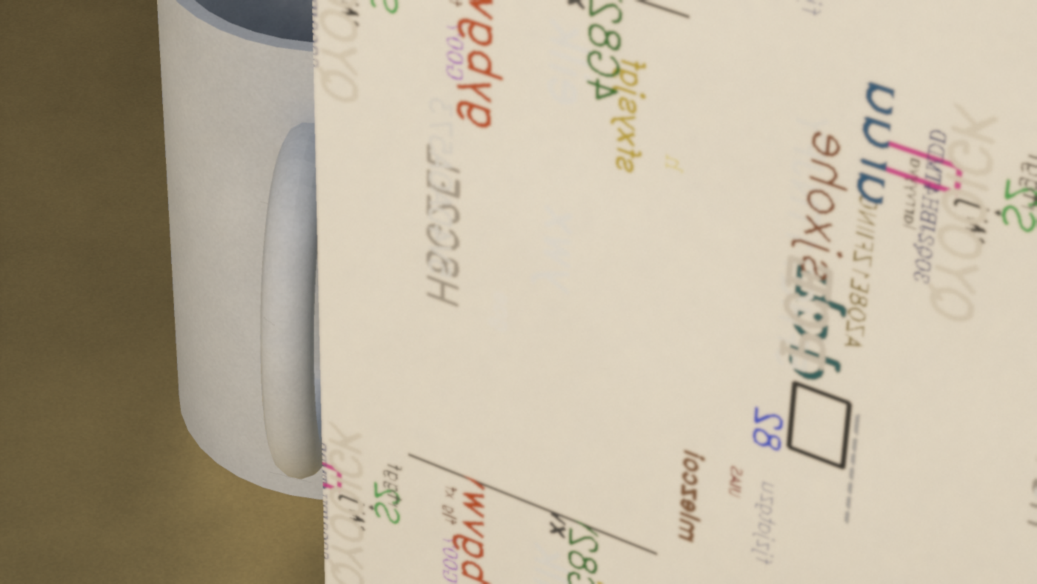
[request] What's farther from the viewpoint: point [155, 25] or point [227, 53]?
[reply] Point [155, 25].
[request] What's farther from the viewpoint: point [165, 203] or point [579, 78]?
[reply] Point [165, 203].
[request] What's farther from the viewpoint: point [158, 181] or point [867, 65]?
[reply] Point [158, 181].
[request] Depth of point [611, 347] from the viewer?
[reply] About 426 millimeters.
